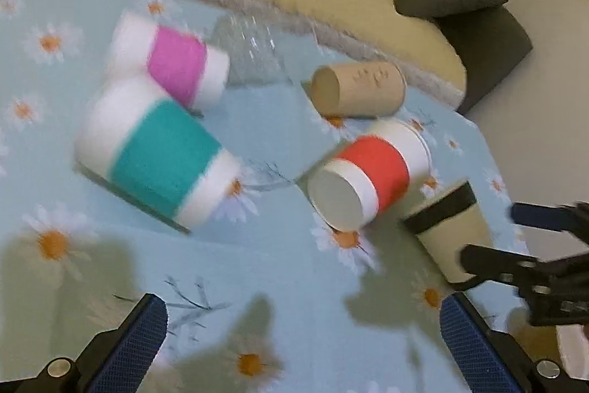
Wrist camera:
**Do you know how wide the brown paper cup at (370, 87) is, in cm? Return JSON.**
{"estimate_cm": 5.6}

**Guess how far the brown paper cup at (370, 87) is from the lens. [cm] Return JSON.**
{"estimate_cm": 32.7}

